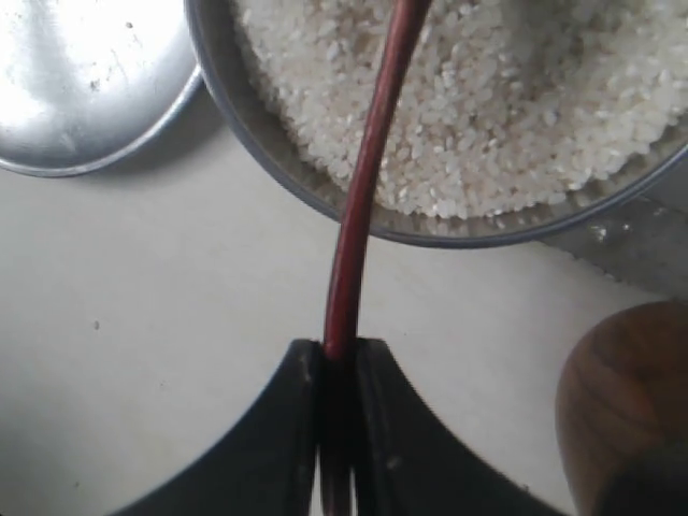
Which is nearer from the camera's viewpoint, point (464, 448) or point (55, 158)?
point (464, 448)

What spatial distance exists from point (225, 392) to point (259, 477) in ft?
0.664

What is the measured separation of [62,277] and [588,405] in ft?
0.806

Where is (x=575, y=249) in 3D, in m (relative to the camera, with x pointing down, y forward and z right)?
(0.005, 0.188, 0.082)

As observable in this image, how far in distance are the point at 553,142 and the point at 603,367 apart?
0.217ft

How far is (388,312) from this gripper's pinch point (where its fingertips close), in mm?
100

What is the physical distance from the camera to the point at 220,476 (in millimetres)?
66

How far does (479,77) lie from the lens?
136 mm

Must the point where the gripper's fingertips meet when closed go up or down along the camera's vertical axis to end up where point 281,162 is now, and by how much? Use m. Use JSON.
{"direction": "up", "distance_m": 0.052}

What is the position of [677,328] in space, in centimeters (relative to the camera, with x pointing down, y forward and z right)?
(2.6, 14.9, 9.3)

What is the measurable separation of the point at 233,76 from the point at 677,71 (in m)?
0.111

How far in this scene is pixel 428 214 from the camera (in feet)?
0.495

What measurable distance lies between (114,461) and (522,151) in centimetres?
27.7

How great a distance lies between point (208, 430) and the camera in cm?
26.8

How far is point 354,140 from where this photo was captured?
0.489 ft

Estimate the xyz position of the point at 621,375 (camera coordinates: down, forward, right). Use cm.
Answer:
(3.7, 14.3, 7.5)

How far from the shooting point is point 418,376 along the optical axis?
222 mm

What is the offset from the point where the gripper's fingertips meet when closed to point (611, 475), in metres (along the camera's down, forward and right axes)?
(0.024, 0.005, 0.064)

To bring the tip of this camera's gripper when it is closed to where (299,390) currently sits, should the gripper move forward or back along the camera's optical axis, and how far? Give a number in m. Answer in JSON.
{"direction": "back", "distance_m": 0.029}

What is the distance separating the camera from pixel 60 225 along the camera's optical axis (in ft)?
0.864

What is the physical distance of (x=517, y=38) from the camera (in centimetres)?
13.2

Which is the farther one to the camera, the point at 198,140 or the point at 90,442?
the point at 90,442

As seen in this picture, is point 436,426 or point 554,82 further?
point 554,82

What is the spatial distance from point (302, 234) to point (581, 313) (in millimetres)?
111

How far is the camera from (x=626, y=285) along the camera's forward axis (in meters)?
0.186

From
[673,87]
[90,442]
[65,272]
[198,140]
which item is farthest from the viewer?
[90,442]

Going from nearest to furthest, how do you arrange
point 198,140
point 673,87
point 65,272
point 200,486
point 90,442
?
point 200,486, point 673,87, point 198,140, point 65,272, point 90,442
